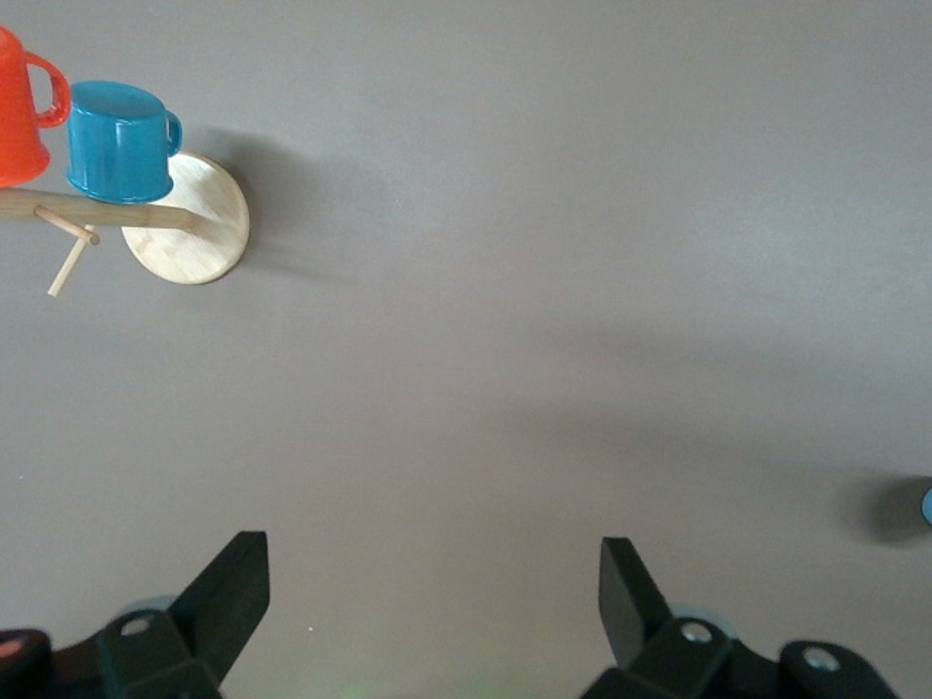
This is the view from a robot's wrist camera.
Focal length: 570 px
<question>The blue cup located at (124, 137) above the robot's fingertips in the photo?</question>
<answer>Yes.</answer>
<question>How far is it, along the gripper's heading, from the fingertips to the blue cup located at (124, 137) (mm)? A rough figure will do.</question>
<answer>Still 269 mm.</answer>
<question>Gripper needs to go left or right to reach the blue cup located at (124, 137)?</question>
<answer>From what I can see, left.</answer>
